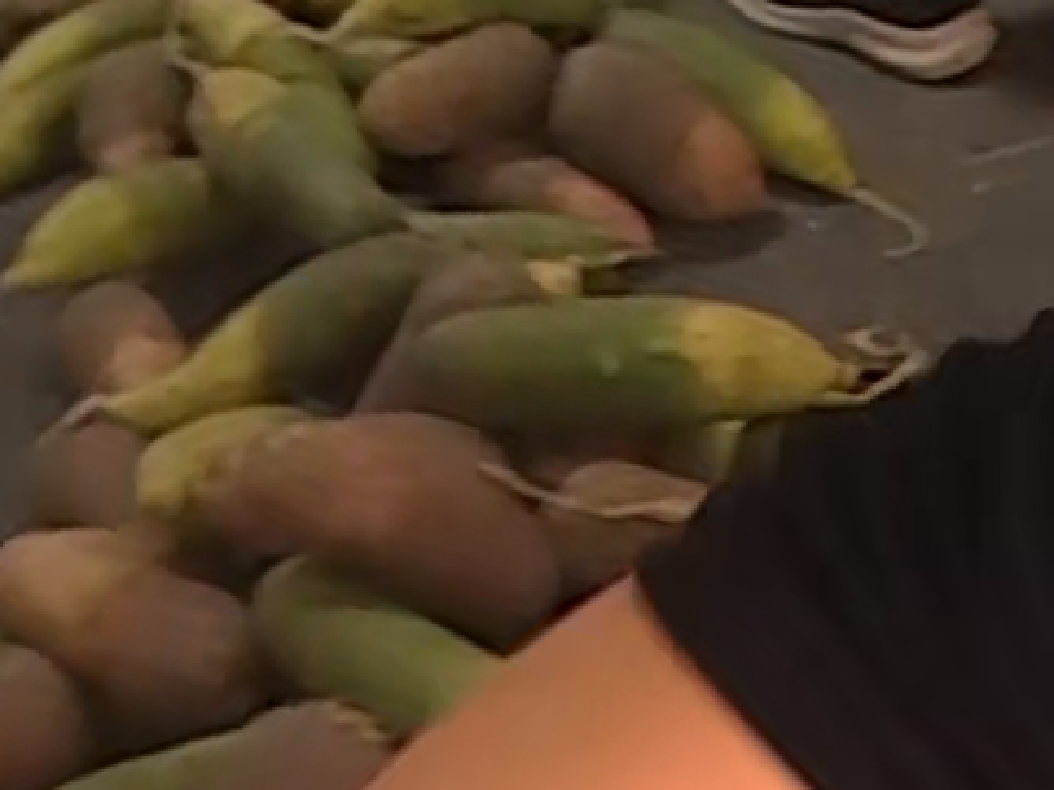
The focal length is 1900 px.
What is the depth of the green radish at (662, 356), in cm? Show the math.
Edges: (412, 369), (862, 369)
True size ≈ 21.1 cm
Size in the image = 862 - 412 = 450 px
Depth = focal length × true size / size in the image = 1900 × 21.1 / 450 = 89.1 cm
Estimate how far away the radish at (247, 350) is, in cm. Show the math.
Edges: (53, 428), (436, 249)
True size ≈ 23.0 cm
Size in the image = √((436 - 53)² + (428 - 249)²) = 423 px
Depth = focal length × true size / size in the image = 1900 × 23.0 / 423 = 103.3 cm
